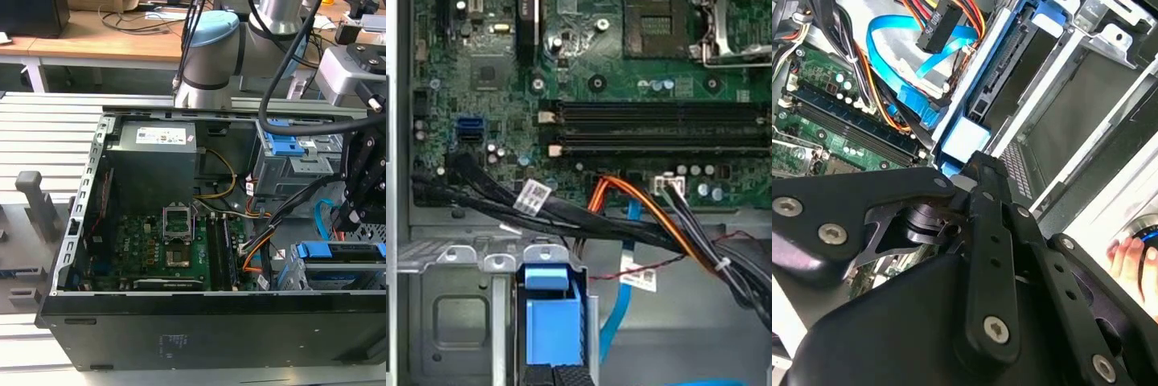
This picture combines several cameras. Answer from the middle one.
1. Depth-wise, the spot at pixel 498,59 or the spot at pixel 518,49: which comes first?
the spot at pixel 518,49
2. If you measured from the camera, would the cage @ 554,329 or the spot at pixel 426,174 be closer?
the cage @ 554,329
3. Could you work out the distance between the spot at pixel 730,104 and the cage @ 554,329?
8.4 inches
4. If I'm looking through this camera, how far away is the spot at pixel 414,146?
13.3 inches
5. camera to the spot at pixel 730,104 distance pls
14.2 inches
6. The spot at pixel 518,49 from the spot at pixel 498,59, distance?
2.3 inches
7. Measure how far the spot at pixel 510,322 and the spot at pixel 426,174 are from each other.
6.0 inches
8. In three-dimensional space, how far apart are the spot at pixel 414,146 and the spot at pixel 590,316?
7.0 inches
